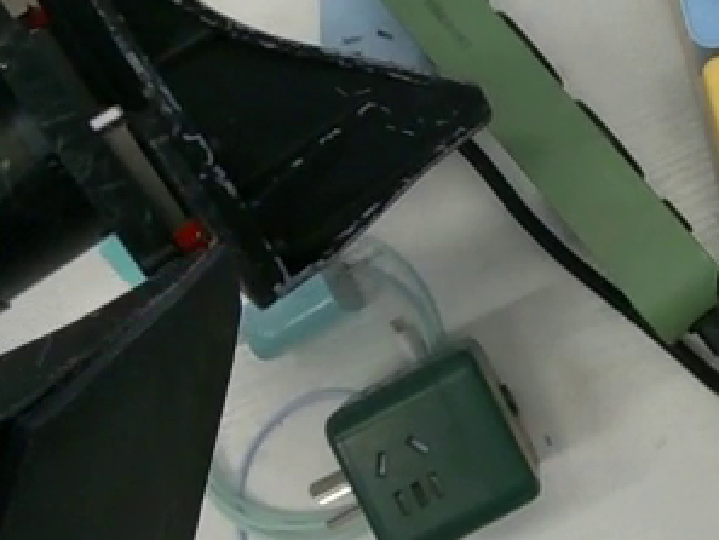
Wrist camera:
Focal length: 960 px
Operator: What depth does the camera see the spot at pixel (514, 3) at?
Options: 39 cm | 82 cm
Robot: 39 cm
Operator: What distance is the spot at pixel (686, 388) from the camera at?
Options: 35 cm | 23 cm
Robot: 35 cm
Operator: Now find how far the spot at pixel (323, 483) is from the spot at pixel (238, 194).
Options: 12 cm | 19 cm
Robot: 19 cm
